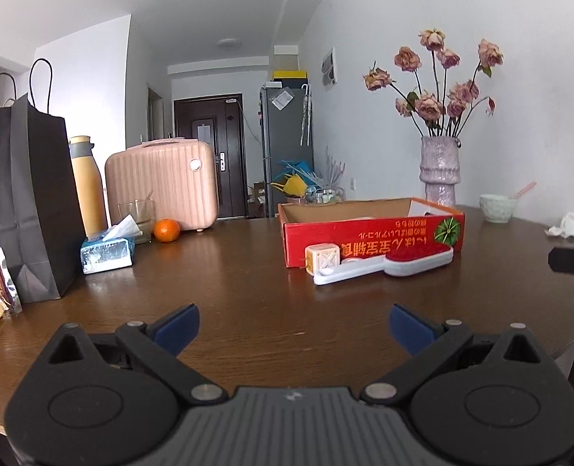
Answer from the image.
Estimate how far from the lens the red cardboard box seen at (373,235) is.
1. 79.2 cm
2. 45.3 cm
2
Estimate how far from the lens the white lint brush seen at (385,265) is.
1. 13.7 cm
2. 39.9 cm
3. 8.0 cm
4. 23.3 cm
2
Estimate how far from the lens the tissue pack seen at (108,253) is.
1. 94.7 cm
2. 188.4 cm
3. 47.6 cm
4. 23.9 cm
3
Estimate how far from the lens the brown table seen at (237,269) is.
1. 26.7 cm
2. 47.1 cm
2
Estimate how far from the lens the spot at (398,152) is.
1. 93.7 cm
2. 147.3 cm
2
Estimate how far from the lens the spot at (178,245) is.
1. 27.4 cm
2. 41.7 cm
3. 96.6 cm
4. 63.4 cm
4
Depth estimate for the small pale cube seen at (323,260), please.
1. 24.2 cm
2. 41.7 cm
2
